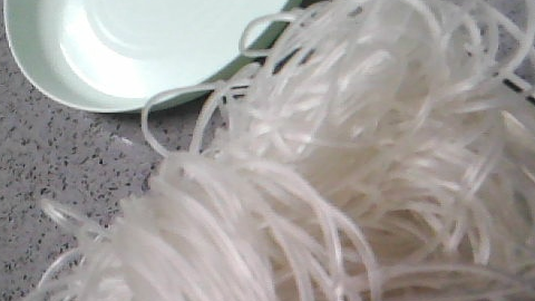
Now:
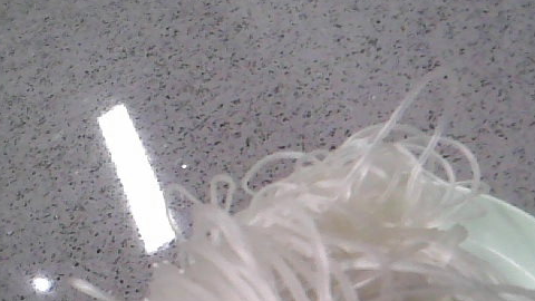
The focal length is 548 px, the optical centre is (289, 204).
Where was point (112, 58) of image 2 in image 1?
out of view
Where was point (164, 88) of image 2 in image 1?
out of view
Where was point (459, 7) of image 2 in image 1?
out of view
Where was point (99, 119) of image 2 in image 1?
out of view
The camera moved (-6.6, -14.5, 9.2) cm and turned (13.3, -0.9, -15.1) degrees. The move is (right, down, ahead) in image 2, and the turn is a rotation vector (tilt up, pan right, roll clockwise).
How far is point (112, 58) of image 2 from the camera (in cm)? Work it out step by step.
Same point in image 1: out of view, so can't triangulate
Depth: about 38.6 cm
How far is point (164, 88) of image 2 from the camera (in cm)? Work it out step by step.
Same point in image 1: out of view, so can't triangulate
Depth: about 35.4 cm
